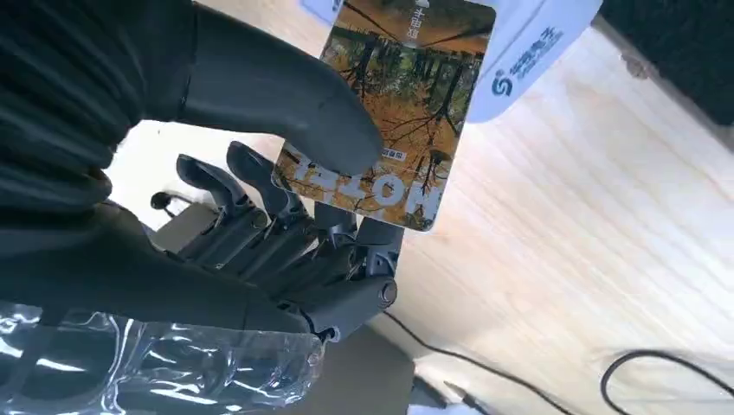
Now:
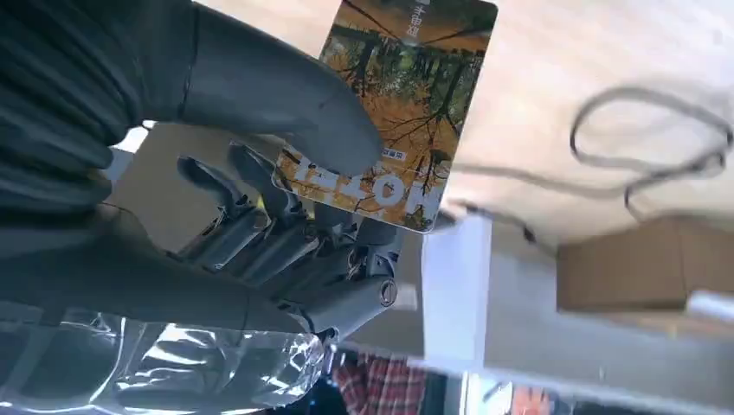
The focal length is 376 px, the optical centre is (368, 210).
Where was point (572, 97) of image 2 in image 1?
[613, 339]
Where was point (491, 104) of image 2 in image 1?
[523, 314]
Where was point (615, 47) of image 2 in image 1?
[673, 313]
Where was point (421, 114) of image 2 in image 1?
moved
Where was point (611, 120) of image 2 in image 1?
[651, 375]
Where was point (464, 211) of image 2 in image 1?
[459, 398]
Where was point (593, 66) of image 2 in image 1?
[644, 320]
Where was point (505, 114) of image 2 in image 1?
[535, 328]
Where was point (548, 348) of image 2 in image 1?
out of view
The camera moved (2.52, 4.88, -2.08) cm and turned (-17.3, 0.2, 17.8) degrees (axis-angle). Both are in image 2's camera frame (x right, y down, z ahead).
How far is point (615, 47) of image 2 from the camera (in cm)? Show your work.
Match in image 1: (673, 313)
Lens distortion: small
Without the rotation = (673, 313) rotated by (17.3, -0.2, -17.8) degrees = (671, 102)
Shift in x = 671 - 615 = 56 px
Pixels from centre = 671 - 368 = 303 px
Depth = (focal length * move right - pixels from centre * move ahead) / shift = (376 * 2.52 - 303 * (-2.08)) / 56 = (947.52 - (-630.24)) / 56 = 1577.76 / 56 = 28.2 cm
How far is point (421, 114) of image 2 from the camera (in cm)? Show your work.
Match in image 1: it moved, so can't triangulate
Depth by eye: about 12.2 cm
